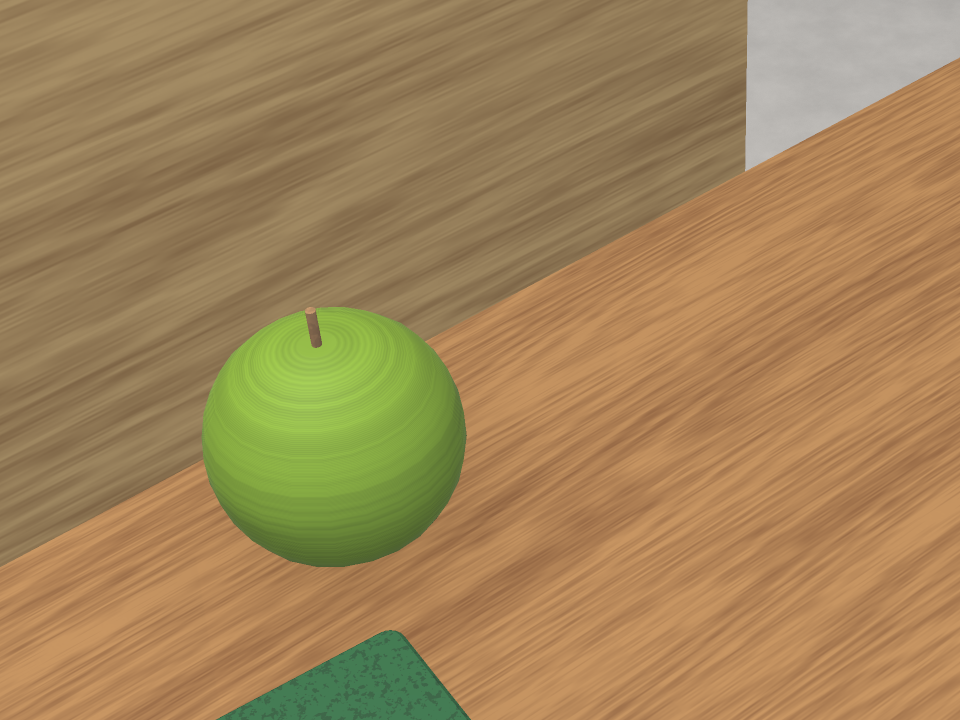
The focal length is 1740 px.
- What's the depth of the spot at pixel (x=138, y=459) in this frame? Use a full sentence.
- Measured from the camera, the spot at pixel (x=138, y=459) is 33.6 inches away.
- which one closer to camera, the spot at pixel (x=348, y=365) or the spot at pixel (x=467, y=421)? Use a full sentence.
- Checking the spot at pixel (x=348, y=365) against the spot at pixel (x=467, y=421), the one with less depth is the spot at pixel (x=348, y=365).
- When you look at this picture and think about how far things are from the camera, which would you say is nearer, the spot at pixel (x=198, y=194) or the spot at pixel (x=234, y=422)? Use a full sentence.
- Between the spot at pixel (x=198, y=194) and the spot at pixel (x=234, y=422), the one that comes first in depth is the spot at pixel (x=234, y=422).
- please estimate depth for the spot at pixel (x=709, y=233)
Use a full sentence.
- Seen from the camera, the spot at pixel (x=709, y=233) lies at a depth of 20.4 inches.
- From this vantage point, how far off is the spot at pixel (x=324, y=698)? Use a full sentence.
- In camera coordinates, the spot at pixel (x=324, y=698) has a depth of 13.7 inches.
